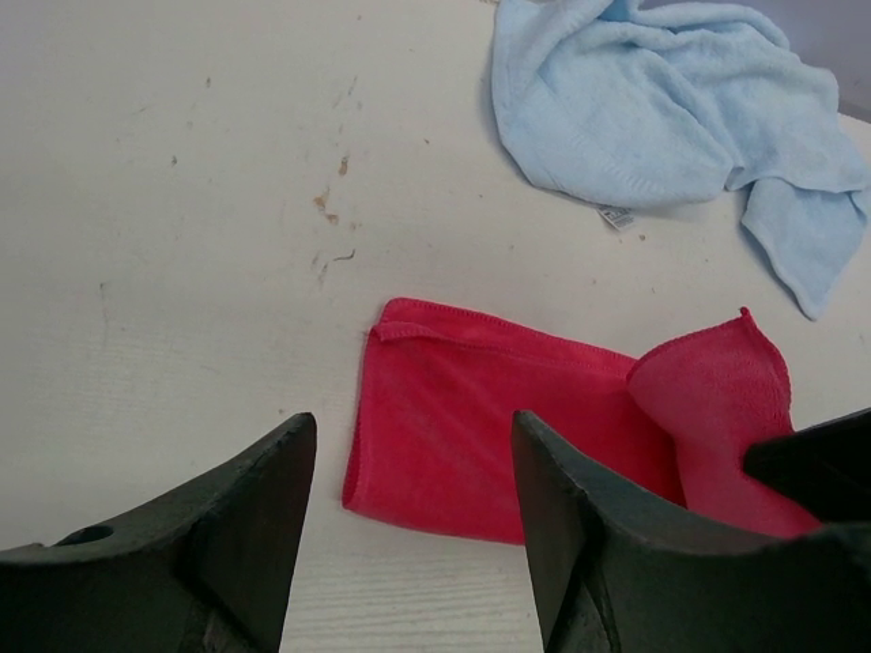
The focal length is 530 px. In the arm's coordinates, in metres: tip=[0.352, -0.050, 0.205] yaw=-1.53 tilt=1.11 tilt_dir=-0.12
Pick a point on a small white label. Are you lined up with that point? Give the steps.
Small white label: at (621, 218)
Going straight down, the gripper lands at: (325, 443)
Error right in the image: about 0.233 m
Error up in the image: about 0.189 m
Image right, in the arm's axes = (cos(yaw), sin(yaw)) = (cos(-1.53), sin(-1.53)) = (0.041, -0.999)
Image up, in the arm's axes = (-sin(yaw), cos(yaw)) = (0.999, 0.041)
Move = error right * image right + error up * image up = 0.233 * (0.041, -0.999) + 0.189 * (0.999, 0.041) = (0.198, -0.225) m
New position = tip + move = (0.352, -0.050) + (0.198, -0.225) = (0.550, -0.275) m
Length of the move = sqrt(0.198^2 + (-0.225)^2) = 0.300 m
Lined up (within 0.02 m)? 0.300 >= 0.02, so no
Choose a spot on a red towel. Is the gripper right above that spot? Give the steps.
Red towel: at (449, 373)
Going straight down, the gripper lands at: (325, 443)
Error right in the image: about 0.077 m
Error up in the image: about 0.046 m
Image right, in the arm's axes = (cos(yaw), sin(yaw)) = (cos(-1.53), sin(-1.53)) = (0.041, -0.999)
Image up, in the arm's axes = (-sin(yaw), cos(yaw)) = (0.999, 0.041)
Move = error right * image right + error up * image up = 0.077 * (0.041, -0.999) + 0.046 * (0.999, 0.041) = (0.049, -0.075) m
New position = tip + move = (0.352, -0.050) + (0.049, -0.075) = (0.401, -0.125) m
Length of the move = sqrt(0.049^2 + (-0.075)^2) = 0.090 m
Lined up (within 0.02 m)? 0.090 >= 0.02, so no
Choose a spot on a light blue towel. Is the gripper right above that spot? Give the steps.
Light blue towel: at (633, 108)
Going straight down, the gripper lands at: (325, 443)
Error right in the image: about 0.252 m
Error up in the image: about 0.297 m
Image right, in the arm's axes = (cos(yaw), sin(yaw)) = (cos(-1.53), sin(-1.53)) = (0.041, -0.999)
Image up, in the arm's axes = (-sin(yaw), cos(yaw)) = (0.999, 0.041)
Move = error right * image right + error up * image up = 0.252 * (0.041, -0.999) + 0.297 * (0.999, 0.041) = (0.307, -0.240) m
New position = tip + move = (0.352, -0.050) + (0.307, -0.240) = (0.659, -0.290) m
Length of the move = sqrt(0.307^2 + (-0.240)^2) = 0.390 m
Lined up (within 0.02 m)? 0.390 >= 0.02, so no
